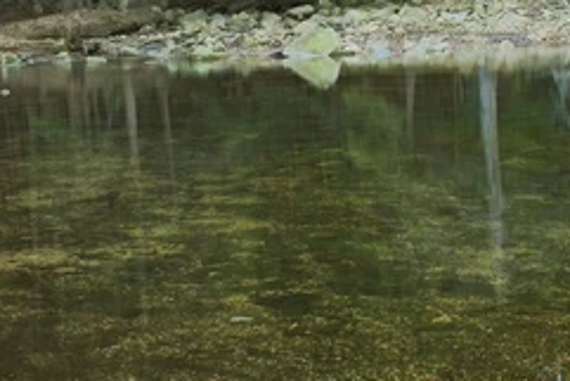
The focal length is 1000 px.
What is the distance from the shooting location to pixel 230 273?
4818 mm

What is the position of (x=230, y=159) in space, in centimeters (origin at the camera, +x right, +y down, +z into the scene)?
(-45, -26, 822)

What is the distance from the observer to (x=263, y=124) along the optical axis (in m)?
10.3

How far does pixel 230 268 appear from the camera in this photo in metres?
4.90

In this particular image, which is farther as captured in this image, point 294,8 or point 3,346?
point 294,8

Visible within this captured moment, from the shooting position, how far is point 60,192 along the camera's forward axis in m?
7.03

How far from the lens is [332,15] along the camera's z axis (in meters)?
26.4

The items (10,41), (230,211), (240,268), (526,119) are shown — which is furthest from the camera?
(10,41)

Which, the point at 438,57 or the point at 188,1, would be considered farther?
the point at 188,1

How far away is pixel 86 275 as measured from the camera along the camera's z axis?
190 inches

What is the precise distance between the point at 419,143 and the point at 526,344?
16.7ft

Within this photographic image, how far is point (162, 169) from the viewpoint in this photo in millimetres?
7931

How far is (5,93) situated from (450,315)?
38.7 feet

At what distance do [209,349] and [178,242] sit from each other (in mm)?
1736

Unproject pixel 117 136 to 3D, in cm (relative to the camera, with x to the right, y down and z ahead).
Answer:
(-166, -54, 988)

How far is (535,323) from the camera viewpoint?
390 centimetres

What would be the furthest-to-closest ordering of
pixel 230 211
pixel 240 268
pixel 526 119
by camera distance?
pixel 526 119, pixel 230 211, pixel 240 268

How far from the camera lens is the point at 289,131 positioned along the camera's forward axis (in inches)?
381

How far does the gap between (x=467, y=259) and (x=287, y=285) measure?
0.94 metres

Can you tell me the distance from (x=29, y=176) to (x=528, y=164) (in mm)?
3806

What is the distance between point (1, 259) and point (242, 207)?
1683mm

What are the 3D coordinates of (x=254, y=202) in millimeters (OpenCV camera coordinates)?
(-200, 74, 6476)

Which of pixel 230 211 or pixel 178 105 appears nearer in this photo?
pixel 230 211
